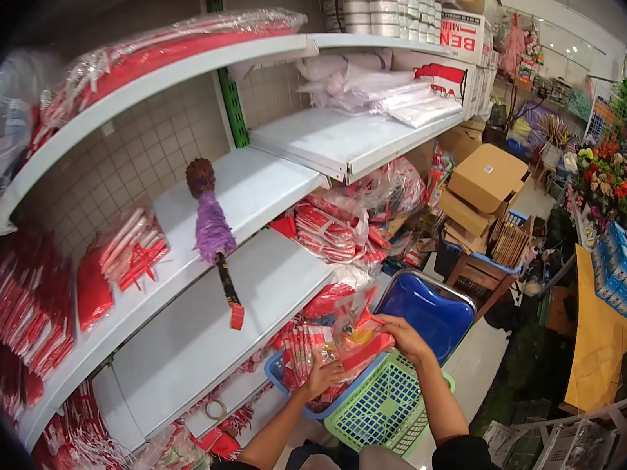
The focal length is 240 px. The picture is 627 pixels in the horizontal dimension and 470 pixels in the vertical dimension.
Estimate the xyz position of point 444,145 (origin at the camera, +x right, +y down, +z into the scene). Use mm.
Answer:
(819, -568, 1281)

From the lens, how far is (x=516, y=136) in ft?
7.242

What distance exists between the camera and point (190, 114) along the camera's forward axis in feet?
1.824

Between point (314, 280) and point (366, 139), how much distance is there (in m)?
0.445

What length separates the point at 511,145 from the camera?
7.394ft

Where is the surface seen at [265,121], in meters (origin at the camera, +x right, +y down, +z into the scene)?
(-0.173, -0.401, 0.776)

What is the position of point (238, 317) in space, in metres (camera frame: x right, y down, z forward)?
(-0.092, 0.099, 0.272)

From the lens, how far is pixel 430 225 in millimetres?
1444

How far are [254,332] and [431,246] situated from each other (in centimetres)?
121.3

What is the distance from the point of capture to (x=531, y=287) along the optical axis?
4.158ft

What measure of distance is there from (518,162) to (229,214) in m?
1.100

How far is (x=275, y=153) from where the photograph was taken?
24.96 inches

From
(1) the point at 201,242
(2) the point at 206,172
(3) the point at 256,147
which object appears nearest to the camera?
(1) the point at 201,242

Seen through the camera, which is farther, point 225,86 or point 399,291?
point 399,291

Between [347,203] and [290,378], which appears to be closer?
[290,378]

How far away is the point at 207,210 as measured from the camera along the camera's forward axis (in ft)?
1.318

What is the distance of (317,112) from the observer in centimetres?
80.5

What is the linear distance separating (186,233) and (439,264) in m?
1.252

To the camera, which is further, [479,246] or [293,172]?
[479,246]

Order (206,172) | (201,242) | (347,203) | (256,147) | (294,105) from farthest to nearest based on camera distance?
1. (347,203)
2. (294,105)
3. (256,147)
4. (206,172)
5. (201,242)

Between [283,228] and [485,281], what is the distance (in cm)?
94.3

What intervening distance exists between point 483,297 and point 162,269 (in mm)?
1438

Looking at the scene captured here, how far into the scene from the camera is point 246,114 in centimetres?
70.2
